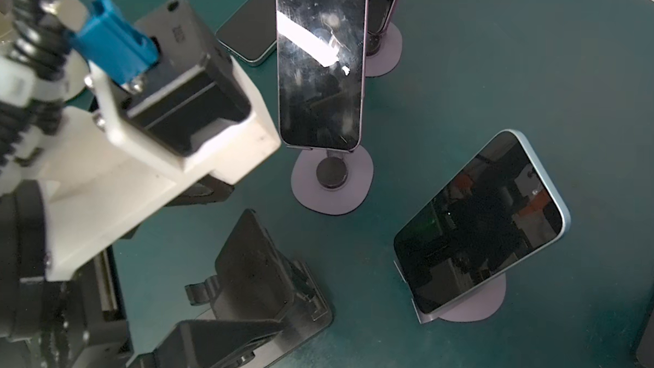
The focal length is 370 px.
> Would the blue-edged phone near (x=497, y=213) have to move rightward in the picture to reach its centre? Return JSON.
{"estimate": "no"}
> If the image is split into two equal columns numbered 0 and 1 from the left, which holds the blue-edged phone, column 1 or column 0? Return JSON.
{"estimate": "column 1"}
